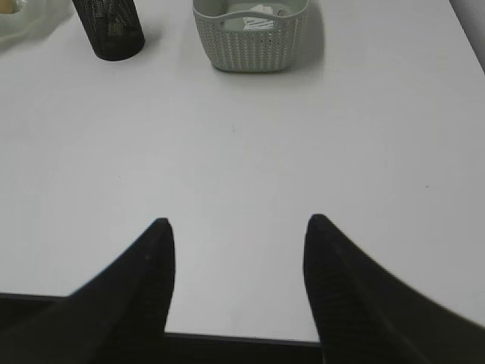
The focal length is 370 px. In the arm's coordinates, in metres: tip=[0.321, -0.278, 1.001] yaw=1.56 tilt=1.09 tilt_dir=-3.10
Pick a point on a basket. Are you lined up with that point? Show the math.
Basket: at (235, 49)
Where the gripper would land if lowered straight down: below the image
Offset right in the image ≈ -0.016 m
Offset up in the image ≈ 0.365 m
Image right, in the arm's axes = (cos(yaw), sin(yaw)) = (cos(1.56), sin(1.56)) = (0.011, 1.000)
Image up, in the arm's axes = (-sin(yaw), cos(yaw)) = (-1.000, 0.011)
Move = offset right × image right + offset up × image up = -0.016 × (0.011, 1.000) + 0.365 × (-1.000, 0.011) = (-0.365, -0.012) m
New position = tip + move = (0.321, -0.278) + (-0.365, -0.012) = (-0.044, -0.290) m
Distance to move = √((-0.365)² + (-0.012)²) = 0.365 m
Lined up (within 0.02 m)? 0.365 ≥ 0.02, so no
